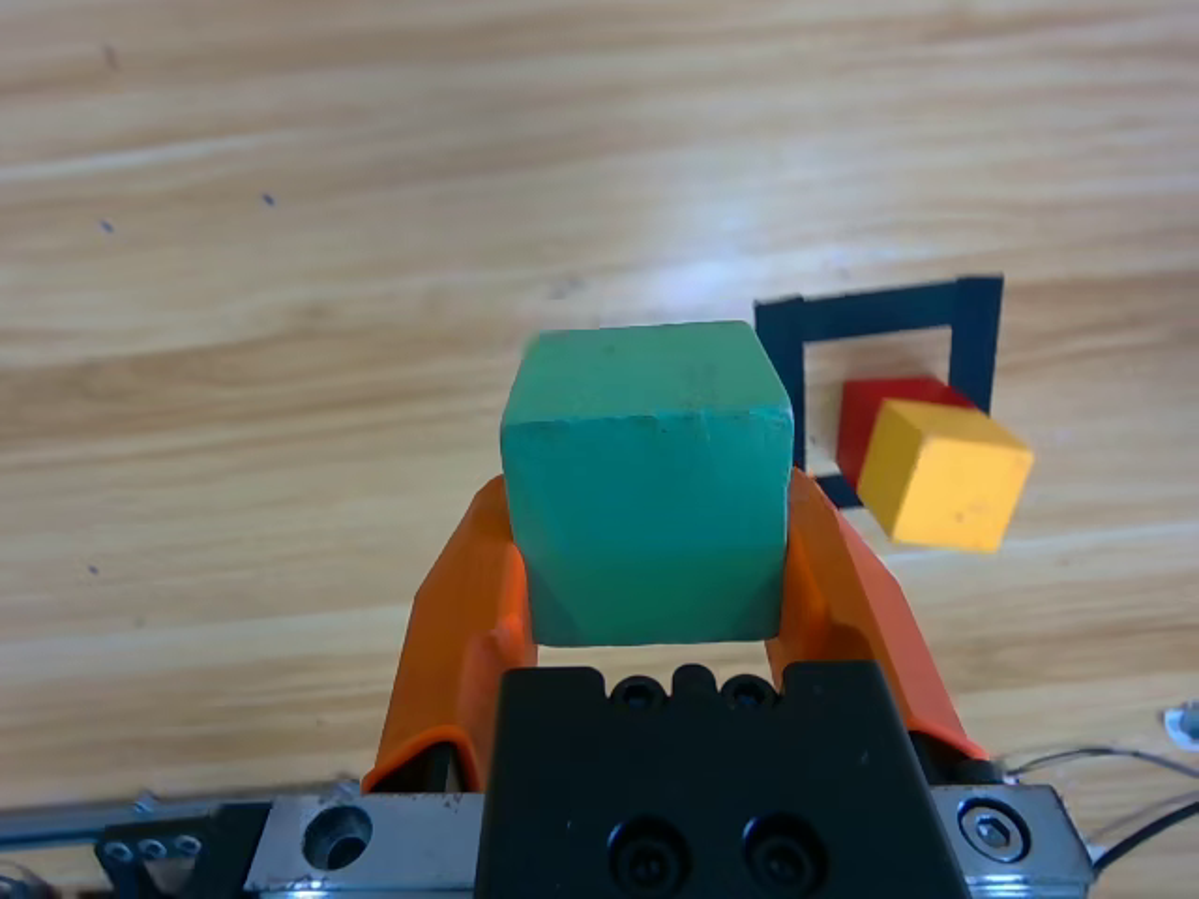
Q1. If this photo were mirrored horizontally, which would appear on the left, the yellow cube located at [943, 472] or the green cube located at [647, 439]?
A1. the yellow cube

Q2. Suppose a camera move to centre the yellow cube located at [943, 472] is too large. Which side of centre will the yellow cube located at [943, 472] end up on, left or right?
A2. left

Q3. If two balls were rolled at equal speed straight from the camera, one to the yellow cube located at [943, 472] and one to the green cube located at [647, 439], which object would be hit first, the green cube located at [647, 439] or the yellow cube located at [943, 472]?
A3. the green cube

